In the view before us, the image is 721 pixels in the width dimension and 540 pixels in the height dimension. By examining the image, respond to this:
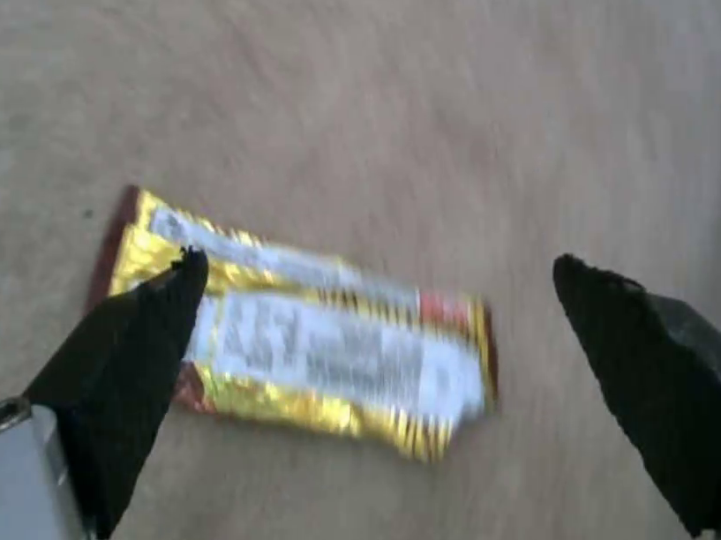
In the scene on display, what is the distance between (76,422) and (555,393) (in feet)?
0.86

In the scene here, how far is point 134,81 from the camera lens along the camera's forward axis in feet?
0.79

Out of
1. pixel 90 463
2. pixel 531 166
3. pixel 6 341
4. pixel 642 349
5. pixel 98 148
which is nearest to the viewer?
pixel 90 463

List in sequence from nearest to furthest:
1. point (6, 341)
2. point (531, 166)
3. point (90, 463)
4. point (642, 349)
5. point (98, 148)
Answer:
point (90, 463)
point (642, 349)
point (6, 341)
point (98, 148)
point (531, 166)

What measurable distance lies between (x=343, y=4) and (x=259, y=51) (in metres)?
0.08

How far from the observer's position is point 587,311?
11.1 cm

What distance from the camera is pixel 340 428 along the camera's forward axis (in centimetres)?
21.1

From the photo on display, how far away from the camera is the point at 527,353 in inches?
10.67

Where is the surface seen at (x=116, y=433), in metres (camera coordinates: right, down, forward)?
(-0.046, 0.023, 0.080)

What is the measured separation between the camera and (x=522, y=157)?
32.7 centimetres

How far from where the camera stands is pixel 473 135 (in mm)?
317

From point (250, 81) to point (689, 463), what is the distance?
254mm

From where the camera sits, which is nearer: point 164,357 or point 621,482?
point 164,357

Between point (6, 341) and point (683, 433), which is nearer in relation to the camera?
point (683, 433)

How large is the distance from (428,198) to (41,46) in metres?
0.23

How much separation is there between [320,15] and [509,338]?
0.690ft

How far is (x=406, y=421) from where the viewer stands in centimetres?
22.0

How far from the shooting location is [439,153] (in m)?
0.30

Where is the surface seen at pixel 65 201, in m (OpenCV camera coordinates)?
(-0.146, -0.025, 0.208)

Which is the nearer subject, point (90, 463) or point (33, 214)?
point (90, 463)

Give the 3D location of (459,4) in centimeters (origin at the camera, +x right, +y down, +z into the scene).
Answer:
(8.3, -16.7, 36.1)

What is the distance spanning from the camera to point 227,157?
24.4cm

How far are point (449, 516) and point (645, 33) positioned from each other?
43.5 centimetres
